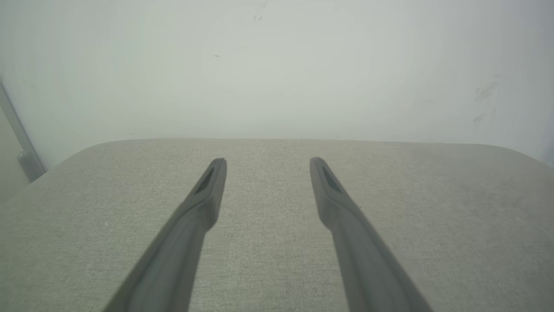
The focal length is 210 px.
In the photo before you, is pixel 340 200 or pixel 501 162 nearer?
pixel 340 200

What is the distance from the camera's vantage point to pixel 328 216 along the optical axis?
81mm

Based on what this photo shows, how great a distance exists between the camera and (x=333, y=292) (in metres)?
0.20

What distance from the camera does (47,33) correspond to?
0.51 meters

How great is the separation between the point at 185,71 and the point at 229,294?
0.55m

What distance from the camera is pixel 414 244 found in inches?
9.59

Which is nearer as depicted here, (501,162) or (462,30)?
(501,162)

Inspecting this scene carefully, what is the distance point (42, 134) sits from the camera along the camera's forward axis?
25.09 inches

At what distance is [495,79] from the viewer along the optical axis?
2.033 feet

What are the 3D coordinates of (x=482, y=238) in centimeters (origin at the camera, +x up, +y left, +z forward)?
(-11.4, -25.9, 25.2)

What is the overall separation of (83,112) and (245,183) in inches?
24.19

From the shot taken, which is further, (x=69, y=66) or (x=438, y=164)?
(x=69, y=66)

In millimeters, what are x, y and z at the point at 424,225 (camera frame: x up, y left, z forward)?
(-100, -191, 267)

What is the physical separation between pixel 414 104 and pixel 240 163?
57.9 cm

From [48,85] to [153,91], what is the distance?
0.30 metres

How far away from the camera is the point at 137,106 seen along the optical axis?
61.1cm

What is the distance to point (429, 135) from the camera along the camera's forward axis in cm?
70.2

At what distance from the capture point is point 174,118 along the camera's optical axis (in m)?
0.63

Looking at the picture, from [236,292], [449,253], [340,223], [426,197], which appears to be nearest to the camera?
[340,223]

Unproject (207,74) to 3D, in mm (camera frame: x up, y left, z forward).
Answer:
(201, 185, 578)

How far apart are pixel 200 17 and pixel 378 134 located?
2.011ft

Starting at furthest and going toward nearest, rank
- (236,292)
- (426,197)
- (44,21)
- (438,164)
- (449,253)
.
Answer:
(44,21) → (438,164) → (426,197) → (449,253) → (236,292)

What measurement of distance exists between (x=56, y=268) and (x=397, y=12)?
781 mm
